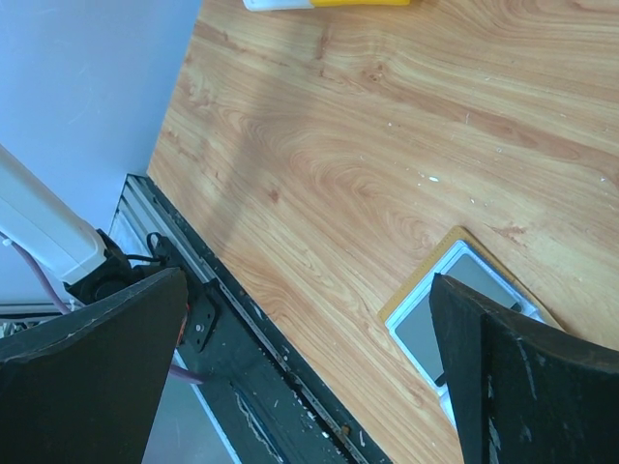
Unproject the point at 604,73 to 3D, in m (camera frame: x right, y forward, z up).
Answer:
(0.184, 0.250, 0.099)

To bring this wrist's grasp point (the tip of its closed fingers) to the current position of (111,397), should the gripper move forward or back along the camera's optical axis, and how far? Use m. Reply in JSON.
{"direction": "back", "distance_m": 0.050}

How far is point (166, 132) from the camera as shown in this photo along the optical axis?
2.272ft

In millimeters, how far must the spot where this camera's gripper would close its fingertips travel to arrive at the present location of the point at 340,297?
242

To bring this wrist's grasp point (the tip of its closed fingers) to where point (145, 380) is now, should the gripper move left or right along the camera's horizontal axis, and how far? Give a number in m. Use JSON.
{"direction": "left", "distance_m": 0.045}

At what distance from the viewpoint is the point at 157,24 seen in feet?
2.234

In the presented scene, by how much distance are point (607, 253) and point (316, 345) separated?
0.834 ft

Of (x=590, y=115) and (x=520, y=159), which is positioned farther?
(x=520, y=159)

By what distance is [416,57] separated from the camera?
13.86 inches

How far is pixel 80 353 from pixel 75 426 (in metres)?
0.015

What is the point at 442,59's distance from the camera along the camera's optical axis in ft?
1.097

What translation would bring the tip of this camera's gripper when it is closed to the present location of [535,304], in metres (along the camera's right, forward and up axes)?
(0.148, 0.114, -0.030)

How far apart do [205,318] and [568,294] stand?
41.4cm

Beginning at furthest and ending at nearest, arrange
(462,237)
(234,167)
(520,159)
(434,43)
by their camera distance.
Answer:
(234,167)
(434,43)
(462,237)
(520,159)

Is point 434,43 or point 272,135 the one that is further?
point 272,135

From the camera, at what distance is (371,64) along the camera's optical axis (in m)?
0.388

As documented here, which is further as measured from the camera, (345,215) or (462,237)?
(345,215)

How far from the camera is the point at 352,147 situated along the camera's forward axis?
0.394 m

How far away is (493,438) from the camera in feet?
0.304

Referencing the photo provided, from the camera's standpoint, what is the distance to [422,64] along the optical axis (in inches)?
13.71

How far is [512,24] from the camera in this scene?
0.967ft

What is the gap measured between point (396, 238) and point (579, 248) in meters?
0.136

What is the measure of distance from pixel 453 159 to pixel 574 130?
0.275 ft

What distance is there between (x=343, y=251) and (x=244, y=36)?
345 mm

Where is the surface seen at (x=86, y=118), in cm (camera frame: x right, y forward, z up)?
(-37.0, 69.7, 18.9)

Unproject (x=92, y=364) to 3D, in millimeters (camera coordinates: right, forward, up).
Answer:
(-47, 92, -29)

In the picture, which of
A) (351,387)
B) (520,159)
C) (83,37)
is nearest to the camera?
(520,159)
